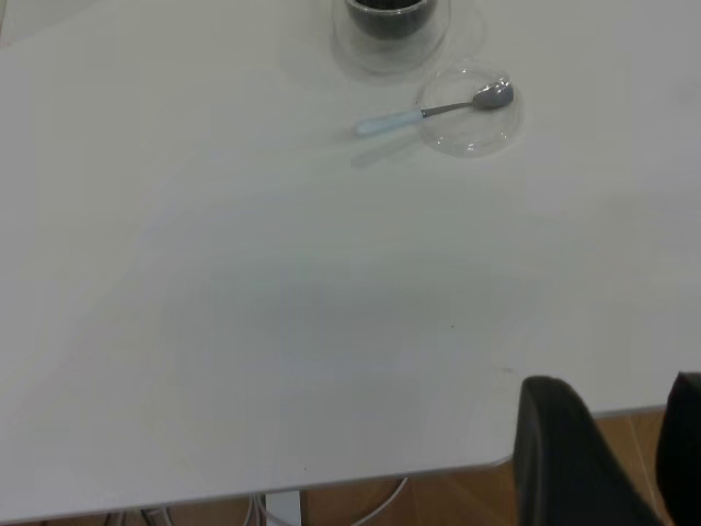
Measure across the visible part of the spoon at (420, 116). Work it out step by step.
Actual size ≈ 13.3 cm
Endpoints: (360, 135), (513, 89)
Apparent size = sqrt((513 - 360)^2 + (135 - 89)^2) = 160 px
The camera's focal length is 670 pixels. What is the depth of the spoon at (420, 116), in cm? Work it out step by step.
Depth = focal length * actual size / apparent size = 670 * 13.3 / 160 = 55.7 cm
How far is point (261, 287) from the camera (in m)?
0.507
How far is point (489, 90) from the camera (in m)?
0.564
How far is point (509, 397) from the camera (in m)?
0.454
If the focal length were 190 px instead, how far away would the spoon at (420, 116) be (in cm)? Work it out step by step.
Depth = focal length * actual size / apparent size = 190 * 13.3 / 160 = 15.8 cm
